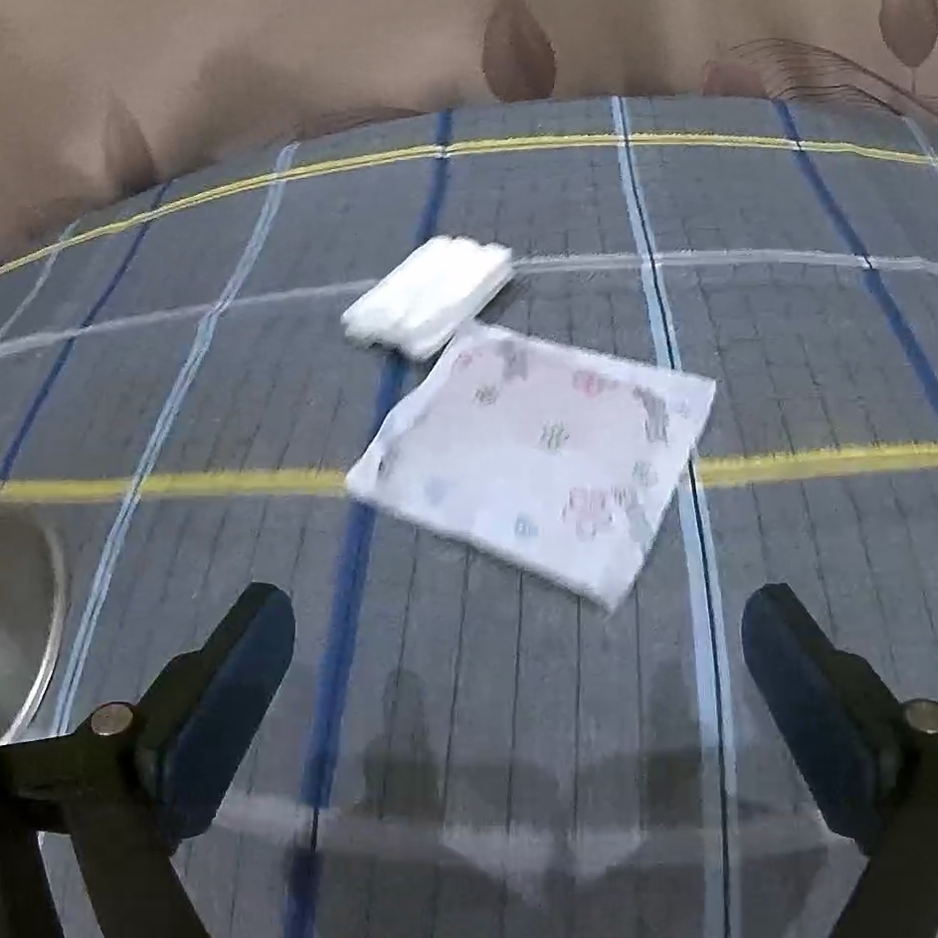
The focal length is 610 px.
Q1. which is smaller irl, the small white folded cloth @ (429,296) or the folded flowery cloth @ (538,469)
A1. The small white folded cloth

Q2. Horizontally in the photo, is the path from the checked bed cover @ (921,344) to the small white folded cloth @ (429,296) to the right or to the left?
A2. Left

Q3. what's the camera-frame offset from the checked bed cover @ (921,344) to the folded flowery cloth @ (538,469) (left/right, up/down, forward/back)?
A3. 160 millimeters left; 45 millimeters down; 34 millimeters back

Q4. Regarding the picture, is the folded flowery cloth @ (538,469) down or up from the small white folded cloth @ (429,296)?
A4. Down

